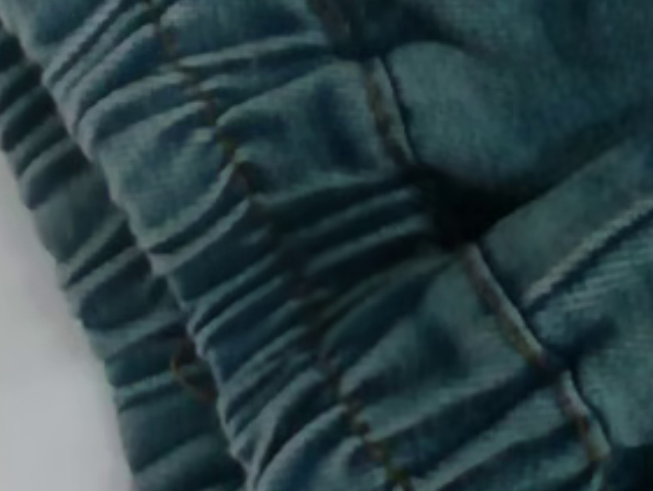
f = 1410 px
Operator: What's the depth of point x=277, y=36 in this frame? A rough figure will do. Don't use digits.
Robot: Twenty-one centimetres.
Operator: What's the length of the vector from point x=505, y=231 to the gathered waist at x=319, y=452? A rough figure will do. Don't use digits.
Robot: Four centimetres.
Operator: How far would I have to move to get from point x=428, y=245 to point x=217, y=268 in a straight line? A rough figure will do. Don't use digits.
Robot: Three centimetres.
Operator: Could you estimate how far the gathered waist at x=319, y=452 is from the camera? A rough figure will do. Don't use digits.
Robot: Twenty centimetres.
Operator: Camera-to-point x=505, y=231 range? A rough figure will do. Don't use digits.
Robot: Twenty centimetres.
Operator: Can you tell how far point x=570, y=452 is from the camera? A rough figure will do. Don't use digits.
Robot: Twenty centimetres.
